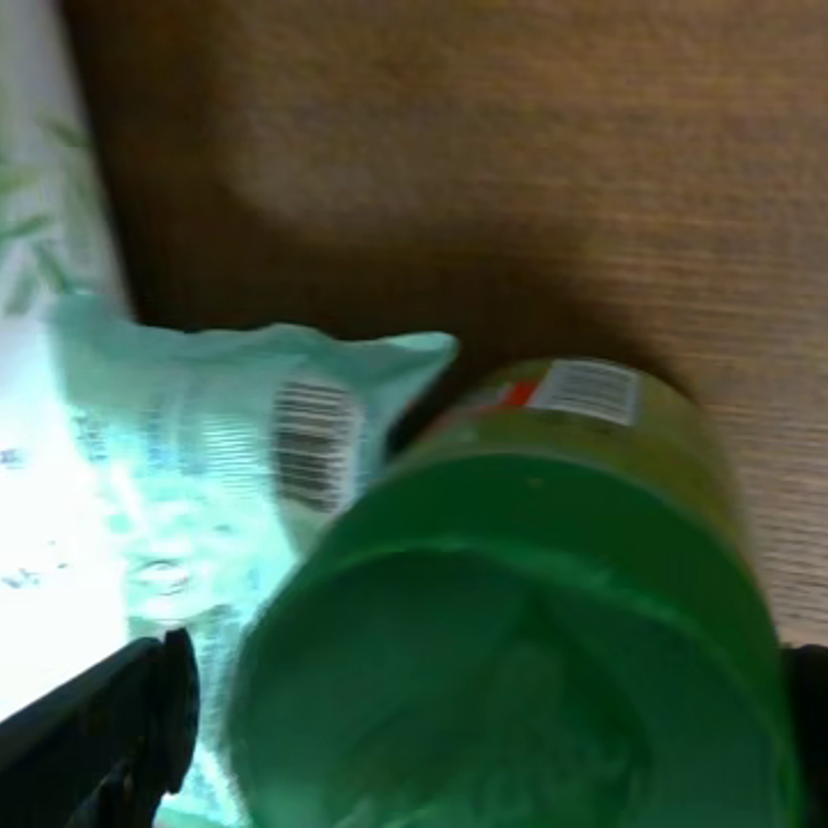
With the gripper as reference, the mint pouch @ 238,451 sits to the left.
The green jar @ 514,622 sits 1 inch from the gripper's fingertips.
